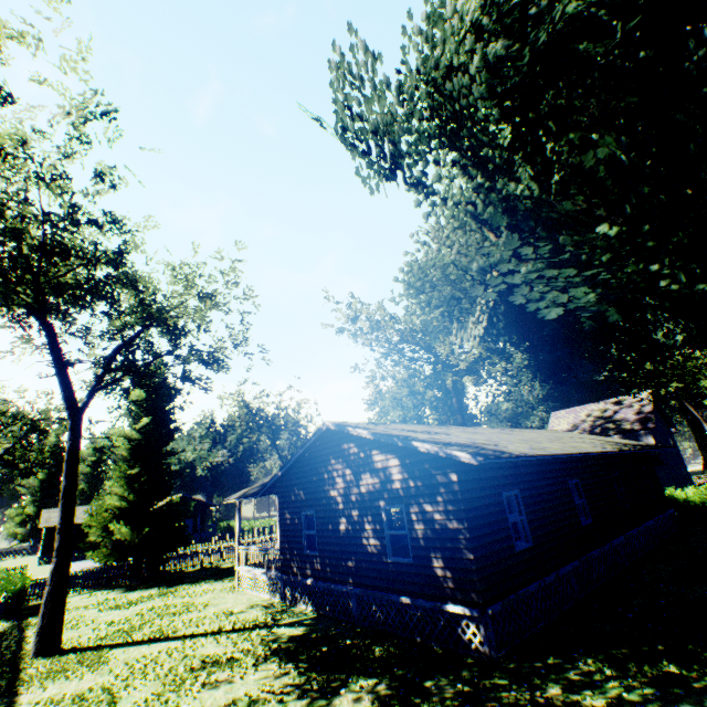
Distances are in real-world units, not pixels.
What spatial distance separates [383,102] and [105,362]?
1503cm

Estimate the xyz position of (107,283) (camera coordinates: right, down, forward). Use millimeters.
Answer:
(-9479, -2705, 13633)

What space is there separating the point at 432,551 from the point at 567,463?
7876 mm

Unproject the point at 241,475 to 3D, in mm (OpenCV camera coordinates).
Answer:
(-21906, 23848, 69062)

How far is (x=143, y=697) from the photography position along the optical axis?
28.1ft

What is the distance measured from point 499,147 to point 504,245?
4221mm

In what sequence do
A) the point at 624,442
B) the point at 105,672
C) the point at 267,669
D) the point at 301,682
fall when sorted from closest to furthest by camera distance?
1. the point at 301,682
2. the point at 267,669
3. the point at 105,672
4. the point at 624,442

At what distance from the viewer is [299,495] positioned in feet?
50.5

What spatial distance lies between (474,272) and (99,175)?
566 inches

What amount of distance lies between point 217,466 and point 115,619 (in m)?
52.1

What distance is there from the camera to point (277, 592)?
15.8 metres

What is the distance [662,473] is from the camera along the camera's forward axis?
3422 centimetres

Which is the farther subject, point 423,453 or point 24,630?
point 24,630

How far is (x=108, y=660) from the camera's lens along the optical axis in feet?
36.1

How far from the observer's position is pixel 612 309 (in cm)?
1240

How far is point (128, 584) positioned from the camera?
23719 millimetres

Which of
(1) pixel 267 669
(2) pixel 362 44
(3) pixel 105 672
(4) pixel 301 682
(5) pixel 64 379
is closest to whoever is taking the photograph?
(2) pixel 362 44

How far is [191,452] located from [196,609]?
6300 cm

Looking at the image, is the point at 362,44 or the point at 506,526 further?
the point at 506,526

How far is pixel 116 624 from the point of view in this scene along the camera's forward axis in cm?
1491

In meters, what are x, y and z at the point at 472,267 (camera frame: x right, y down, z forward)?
(4.80, -3.46, 14.30)

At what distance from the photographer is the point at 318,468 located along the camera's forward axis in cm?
1461
